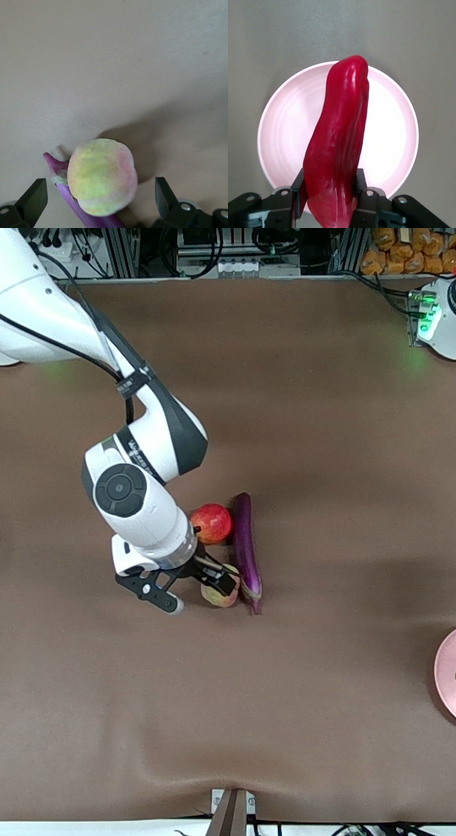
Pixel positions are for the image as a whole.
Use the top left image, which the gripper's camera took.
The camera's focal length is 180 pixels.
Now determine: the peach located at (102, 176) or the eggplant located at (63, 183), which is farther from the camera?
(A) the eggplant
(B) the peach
A
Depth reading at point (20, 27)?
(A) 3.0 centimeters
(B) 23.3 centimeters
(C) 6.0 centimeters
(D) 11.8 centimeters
B
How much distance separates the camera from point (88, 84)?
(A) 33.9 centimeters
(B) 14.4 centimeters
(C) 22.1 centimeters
C
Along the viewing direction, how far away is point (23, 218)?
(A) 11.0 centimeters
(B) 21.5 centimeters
A
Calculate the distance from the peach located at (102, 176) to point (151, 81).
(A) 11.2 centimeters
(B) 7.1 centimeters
A
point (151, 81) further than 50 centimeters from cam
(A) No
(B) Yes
A
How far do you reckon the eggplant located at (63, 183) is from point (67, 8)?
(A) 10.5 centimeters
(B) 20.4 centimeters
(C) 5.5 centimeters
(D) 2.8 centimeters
B
